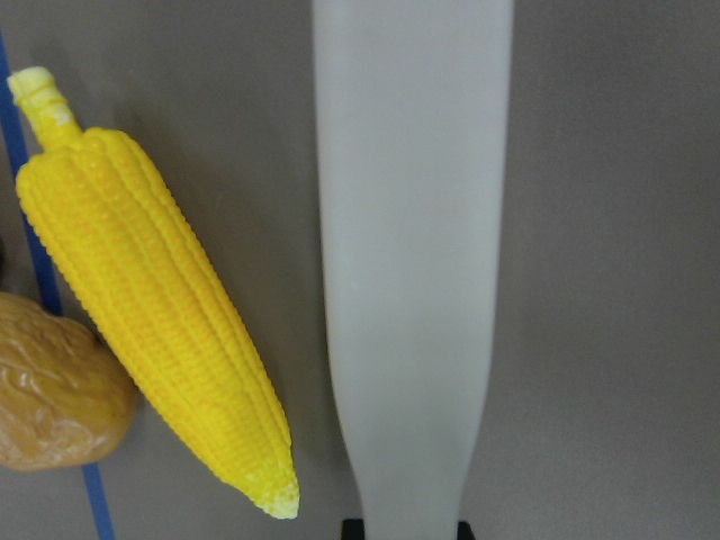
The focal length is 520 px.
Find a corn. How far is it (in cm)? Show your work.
Location: (146, 314)
Endpoints: (18, 72), (288, 518)
Apparent span = sqrt((288 - 18)**2 + (518 - 72)**2) = 521 px
Real span ~ 21.1 cm
Depth = focal length * real span / apparent span = 520 * 21.1 / 521 = 21.1 cm
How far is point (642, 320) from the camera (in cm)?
20.9
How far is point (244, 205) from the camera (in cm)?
21.9
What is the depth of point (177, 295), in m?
0.20
